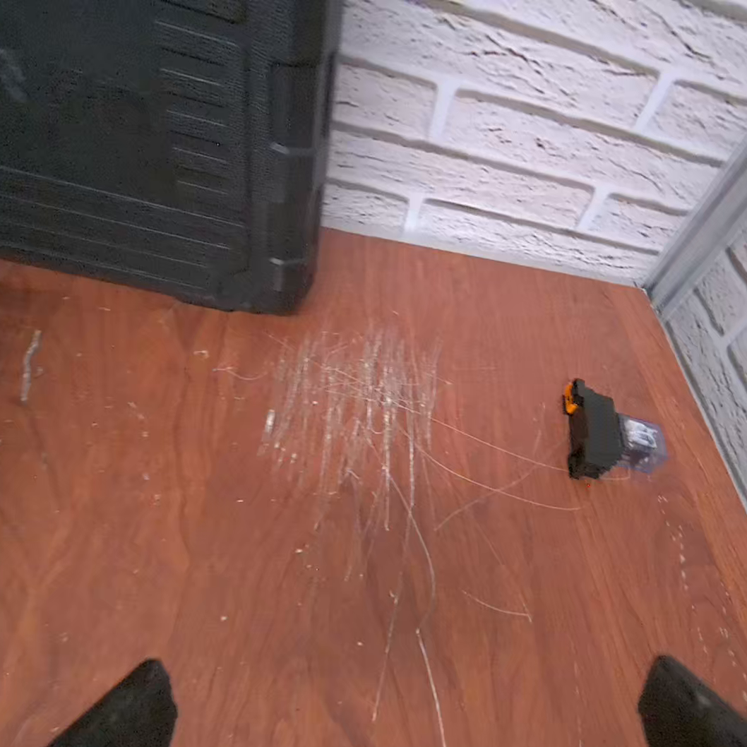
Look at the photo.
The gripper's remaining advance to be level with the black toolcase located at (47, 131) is 21.3cm.
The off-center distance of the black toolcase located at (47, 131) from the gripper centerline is 18.9cm to the left.
